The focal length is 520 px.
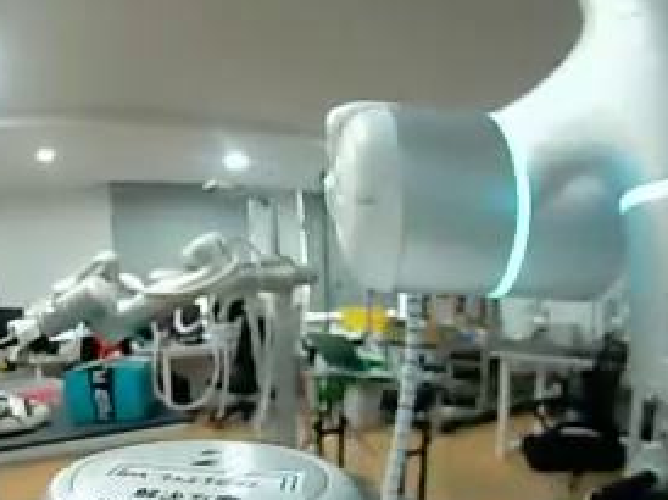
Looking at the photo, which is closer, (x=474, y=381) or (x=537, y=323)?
(x=537, y=323)

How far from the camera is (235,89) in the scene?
11.642 feet

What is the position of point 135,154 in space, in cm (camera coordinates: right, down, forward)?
(-171.1, -91.9, 436.9)

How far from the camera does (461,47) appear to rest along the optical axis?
309.2 cm

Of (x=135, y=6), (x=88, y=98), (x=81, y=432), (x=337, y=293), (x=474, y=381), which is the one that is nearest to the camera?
(x=81, y=432)

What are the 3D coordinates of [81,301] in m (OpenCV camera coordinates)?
(-0.706, 0.124, 1.333)

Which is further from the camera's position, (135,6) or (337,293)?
(337,293)

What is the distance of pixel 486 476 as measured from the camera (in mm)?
2963

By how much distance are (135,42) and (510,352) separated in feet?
9.95

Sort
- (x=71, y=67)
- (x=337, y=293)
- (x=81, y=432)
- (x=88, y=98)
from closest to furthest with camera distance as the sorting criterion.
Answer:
(x=81, y=432)
(x=71, y=67)
(x=88, y=98)
(x=337, y=293)

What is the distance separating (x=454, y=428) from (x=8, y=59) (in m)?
4.31

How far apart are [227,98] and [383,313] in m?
2.46

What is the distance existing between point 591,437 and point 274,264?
152.3 centimetres

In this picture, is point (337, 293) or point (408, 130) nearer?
point (408, 130)

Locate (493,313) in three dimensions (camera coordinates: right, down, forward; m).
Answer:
(1.687, 0.579, 5.247)

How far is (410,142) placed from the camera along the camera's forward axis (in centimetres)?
18.1

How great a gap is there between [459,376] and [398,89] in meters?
2.59

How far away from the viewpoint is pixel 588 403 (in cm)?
217.8

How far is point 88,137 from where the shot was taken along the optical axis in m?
3.78

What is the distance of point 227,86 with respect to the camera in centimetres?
350.7

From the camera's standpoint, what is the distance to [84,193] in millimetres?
4639

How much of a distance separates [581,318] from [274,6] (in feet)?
10.01

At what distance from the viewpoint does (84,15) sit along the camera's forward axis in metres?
2.29
